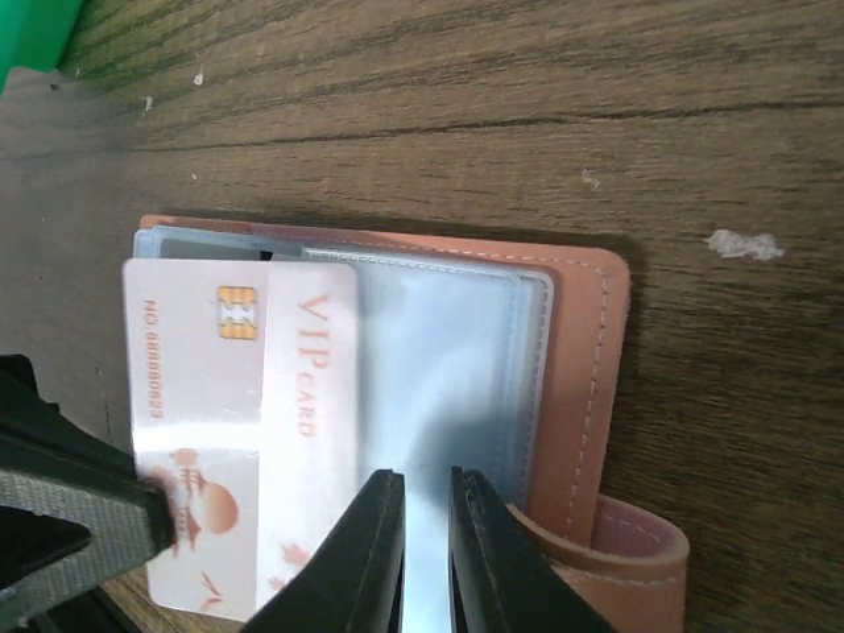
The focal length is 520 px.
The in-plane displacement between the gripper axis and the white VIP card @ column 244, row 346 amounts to 3.9cm to the left and 2.0cm up.
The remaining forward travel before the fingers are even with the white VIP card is 2.4cm.
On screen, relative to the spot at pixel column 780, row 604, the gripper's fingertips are higher.
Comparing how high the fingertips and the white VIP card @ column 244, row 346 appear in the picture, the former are lower.
